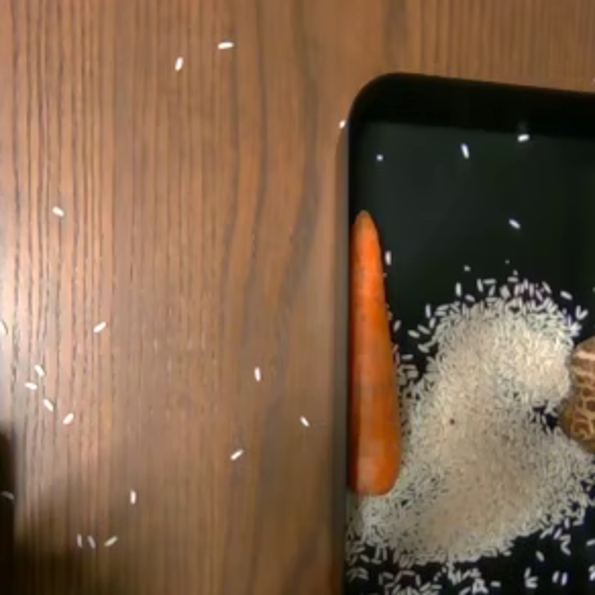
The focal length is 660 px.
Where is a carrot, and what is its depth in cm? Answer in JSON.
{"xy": [373, 375], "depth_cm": 31.3}
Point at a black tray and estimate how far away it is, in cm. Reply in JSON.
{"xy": [589, 182], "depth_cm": 35.7}
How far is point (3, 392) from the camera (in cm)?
30.0
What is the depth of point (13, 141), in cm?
29.2
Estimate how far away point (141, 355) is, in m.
0.313
